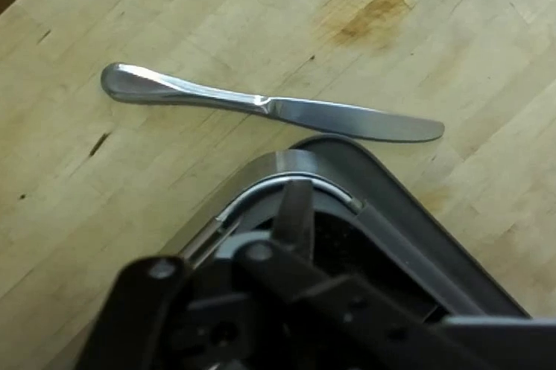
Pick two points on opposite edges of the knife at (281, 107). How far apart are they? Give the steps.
Real size ≈ 25.0 cm
Edge pixels: (101, 79), (443, 133)
Size in the image = √((443 − 101)² + (133 − 79)²) = 346 px
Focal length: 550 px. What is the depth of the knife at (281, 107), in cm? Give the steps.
Depth = focal length × real size ÷ size in the image = 550 × 25.0 ÷ 346 = 39.7 cm
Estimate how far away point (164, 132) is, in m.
0.395
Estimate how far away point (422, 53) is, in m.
0.408
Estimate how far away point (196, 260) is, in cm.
28.0
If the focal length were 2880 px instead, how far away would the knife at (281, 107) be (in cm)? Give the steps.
Depth = focal length × real size ÷ size in the image = 2880 × 25.0 ÷ 346 = 208.1 cm
